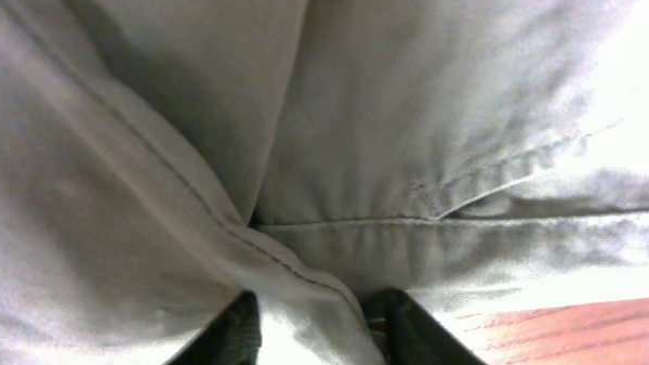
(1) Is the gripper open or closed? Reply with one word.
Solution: Open
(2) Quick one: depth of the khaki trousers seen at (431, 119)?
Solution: 9 centimetres
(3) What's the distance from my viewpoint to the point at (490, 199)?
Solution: 10 centimetres
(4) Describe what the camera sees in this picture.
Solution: A greyish-khaki garment with stitched seams and what looks like a pocket opening fills most of the view. Two dark, blurry gripper fingertips reach in from the bottom edge, by a fold of the fabric. A reddish wood-like surface shows at the lower right.
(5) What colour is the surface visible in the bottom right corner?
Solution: Reddish pink-brown
